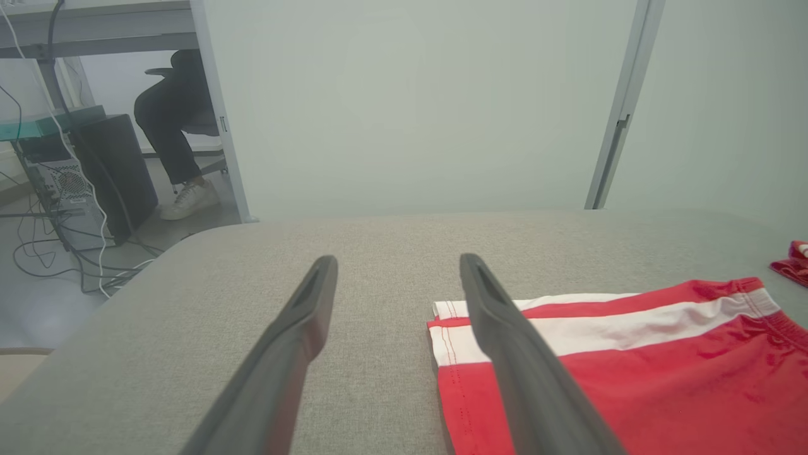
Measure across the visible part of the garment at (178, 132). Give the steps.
Real size ≈ 47.6 cm
Edges: (165, 77), (189, 179)
Size in the image = √((189 − 165)² + (179 − 77)²) = 105 px
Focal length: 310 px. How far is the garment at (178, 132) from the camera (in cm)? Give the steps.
Depth = focal length × real size / size in the image = 310 × 47.6 / 105 = 140.5 cm
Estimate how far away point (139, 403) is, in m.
0.228
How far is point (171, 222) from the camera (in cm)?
148.7
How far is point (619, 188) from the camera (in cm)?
88.0
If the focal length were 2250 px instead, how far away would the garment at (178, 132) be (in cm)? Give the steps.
Depth = focal length × real size / size in the image = 2250 × 47.6 / 105 = 1020.0 cm
